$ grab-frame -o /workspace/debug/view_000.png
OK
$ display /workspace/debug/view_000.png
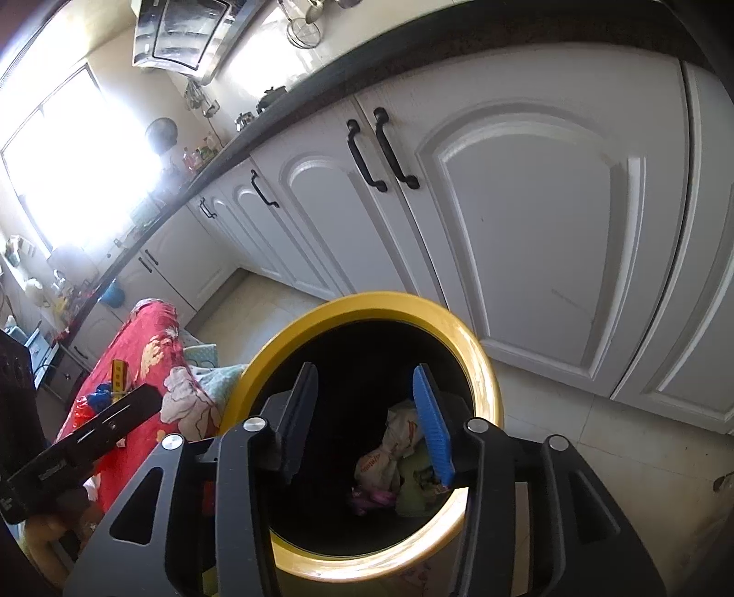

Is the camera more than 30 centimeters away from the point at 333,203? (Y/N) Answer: Y.
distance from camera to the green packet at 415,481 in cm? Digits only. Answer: 33.5
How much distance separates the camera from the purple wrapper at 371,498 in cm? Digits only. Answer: 32.7
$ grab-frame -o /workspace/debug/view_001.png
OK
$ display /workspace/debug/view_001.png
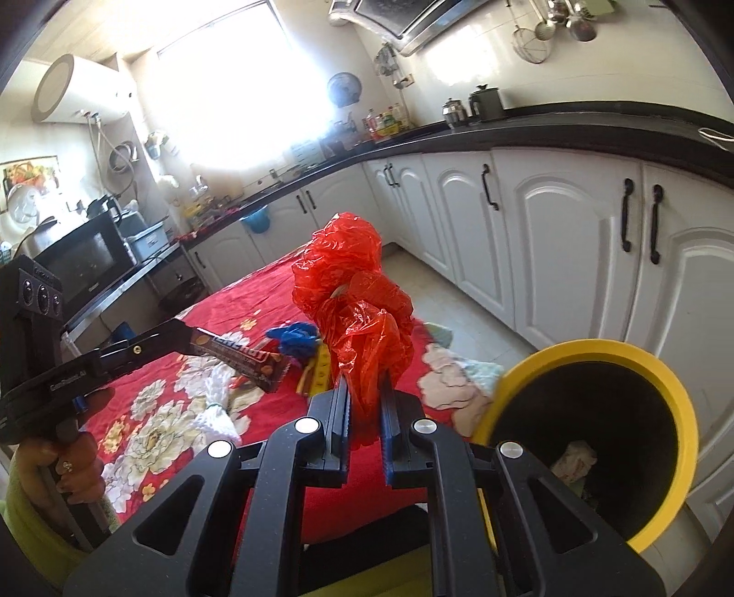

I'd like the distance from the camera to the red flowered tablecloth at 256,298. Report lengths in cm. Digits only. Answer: 61.3
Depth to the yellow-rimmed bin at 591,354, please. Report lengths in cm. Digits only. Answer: 25.4
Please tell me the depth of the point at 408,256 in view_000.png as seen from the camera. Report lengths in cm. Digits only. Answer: 52.1
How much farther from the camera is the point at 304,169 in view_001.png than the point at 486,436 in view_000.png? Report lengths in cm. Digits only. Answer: 179.9
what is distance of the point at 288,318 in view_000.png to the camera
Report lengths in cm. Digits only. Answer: 125.8
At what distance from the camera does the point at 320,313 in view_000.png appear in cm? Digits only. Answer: 31.4
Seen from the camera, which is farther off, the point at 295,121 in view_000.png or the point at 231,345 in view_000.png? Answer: point at 231,345 in view_000.png
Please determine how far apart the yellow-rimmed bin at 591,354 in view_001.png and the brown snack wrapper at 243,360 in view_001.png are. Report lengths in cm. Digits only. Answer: 36.5
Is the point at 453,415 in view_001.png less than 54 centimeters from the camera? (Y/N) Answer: Y.
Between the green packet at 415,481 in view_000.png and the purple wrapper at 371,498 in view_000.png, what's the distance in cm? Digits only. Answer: 6.6
